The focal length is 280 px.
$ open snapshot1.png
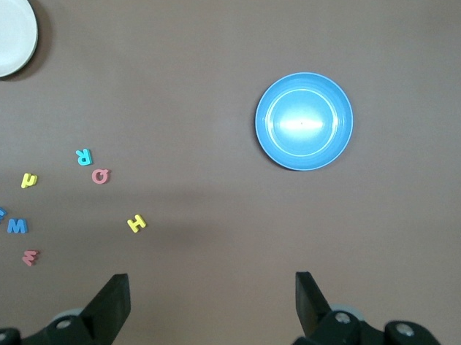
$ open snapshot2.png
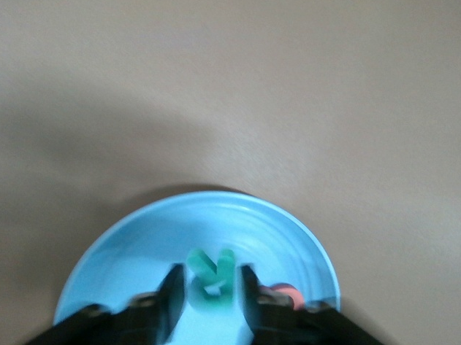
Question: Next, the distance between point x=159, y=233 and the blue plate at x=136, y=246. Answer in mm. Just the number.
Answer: 18

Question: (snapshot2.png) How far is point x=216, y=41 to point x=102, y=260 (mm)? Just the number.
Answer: 167

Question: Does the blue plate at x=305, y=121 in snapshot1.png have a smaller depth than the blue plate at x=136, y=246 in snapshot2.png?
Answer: No

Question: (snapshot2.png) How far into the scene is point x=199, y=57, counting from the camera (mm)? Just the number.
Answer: 198

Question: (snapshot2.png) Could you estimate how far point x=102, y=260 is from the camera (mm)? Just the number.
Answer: 181

